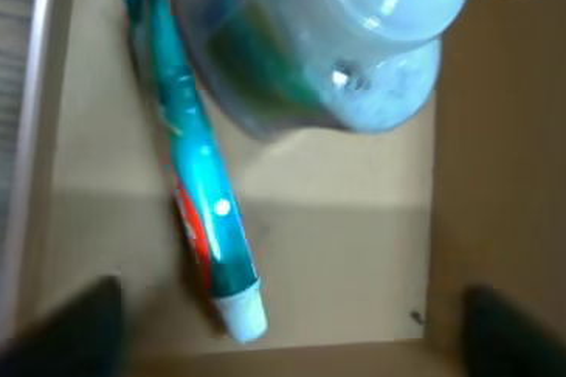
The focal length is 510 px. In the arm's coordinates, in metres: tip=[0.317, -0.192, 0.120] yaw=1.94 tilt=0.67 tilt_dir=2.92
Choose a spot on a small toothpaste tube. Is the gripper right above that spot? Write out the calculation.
Small toothpaste tube: at (196, 166)
Spot straight below the gripper: (171, 225)
Offset right in the image ≈ 0.001 m
Offset up in the image ≈ 0.024 m
Image right, in the arm's axes = (cos(yaw), sin(yaw)) = (cos(1.94), sin(1.94)) = (-0.361, 0.933)
Image up, in the arm's axes = (-sin(yaw), cos(yaw)) = (-0.933, -0.361)
Move = offset right × image right + offset up × image up = 0.001 × (-0.361, 0.933) + 0.024 × (-0.933, -0.361) = (-0.023, -0.008) m
Target = tip + move = (0.317, -0.192) + (-0.023, -0.008) = (0.294, -0.200) m
Distance to move = √((-0.023)² + (-0.008)²) = 0.024 m
Lined up (within 0.02 m)? 0.024 ≥ 0.02, so no
